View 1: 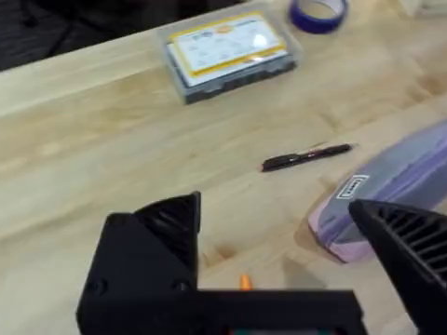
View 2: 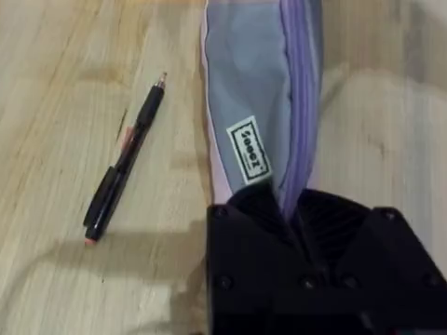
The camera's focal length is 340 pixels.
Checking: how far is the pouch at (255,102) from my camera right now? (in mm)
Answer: 201 mm
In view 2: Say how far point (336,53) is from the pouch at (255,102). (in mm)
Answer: 151 mm
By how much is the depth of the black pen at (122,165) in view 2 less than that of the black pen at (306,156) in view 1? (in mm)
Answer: 214 mm
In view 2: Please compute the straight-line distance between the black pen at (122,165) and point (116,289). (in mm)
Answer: 87 mm
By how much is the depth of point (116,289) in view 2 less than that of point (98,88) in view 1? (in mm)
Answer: 269 mm
